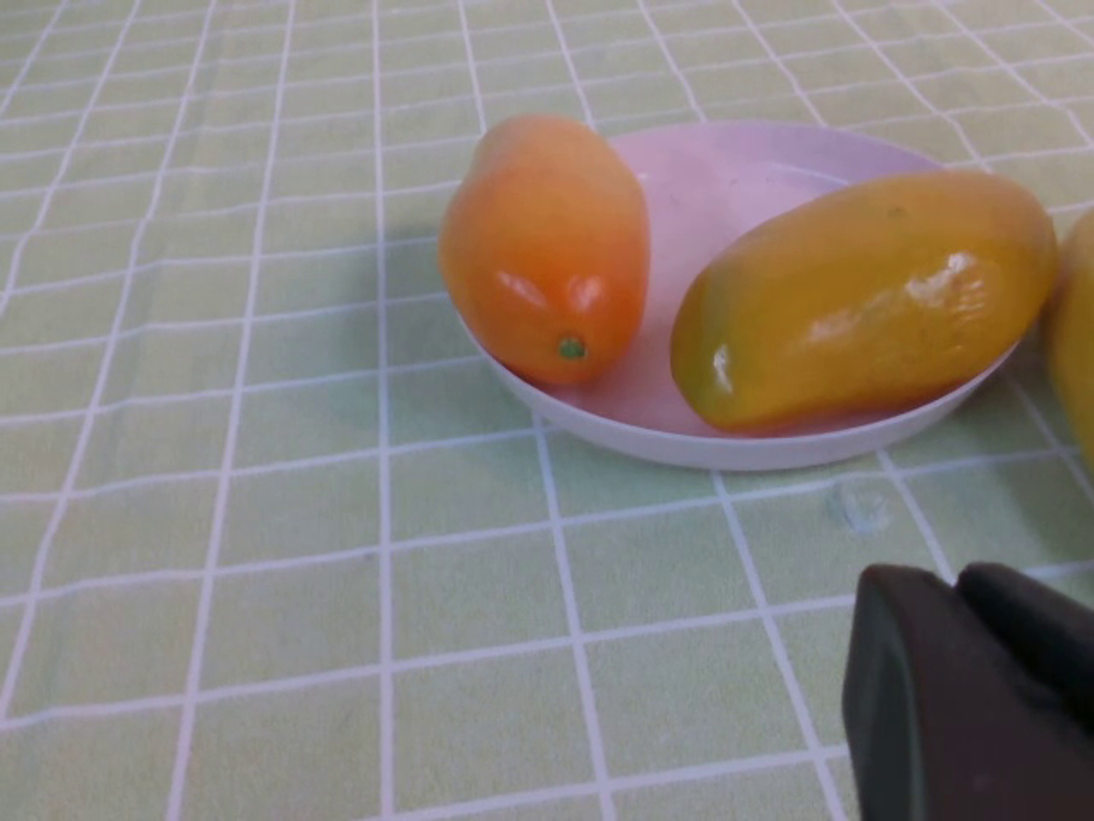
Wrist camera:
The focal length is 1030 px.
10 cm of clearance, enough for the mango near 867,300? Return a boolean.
true
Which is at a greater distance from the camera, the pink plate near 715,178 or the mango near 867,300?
The pink plate is the farther one.
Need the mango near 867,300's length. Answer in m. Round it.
Best guess, 0.11 m.
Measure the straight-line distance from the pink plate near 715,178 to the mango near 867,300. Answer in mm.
Around 151 mm.
